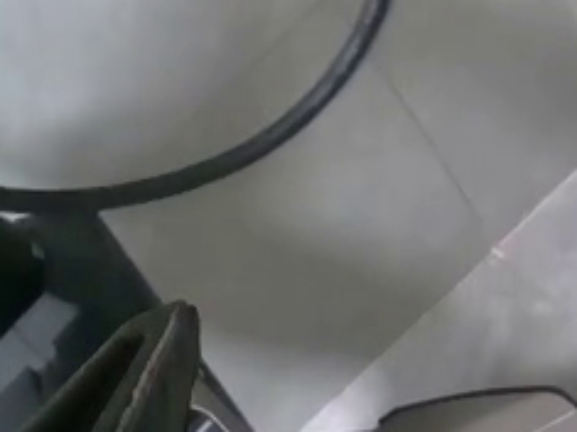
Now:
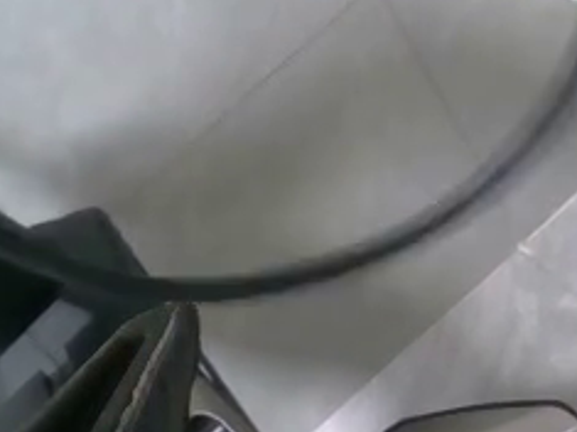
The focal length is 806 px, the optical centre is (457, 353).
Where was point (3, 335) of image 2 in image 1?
out of view
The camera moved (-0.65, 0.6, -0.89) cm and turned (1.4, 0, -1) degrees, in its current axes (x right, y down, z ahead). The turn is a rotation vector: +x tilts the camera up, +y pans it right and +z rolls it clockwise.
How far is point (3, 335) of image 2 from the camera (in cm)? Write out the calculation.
Same point in image 1: out of view, so can't triangulate
Estimated depth ≈ 59.1 cm
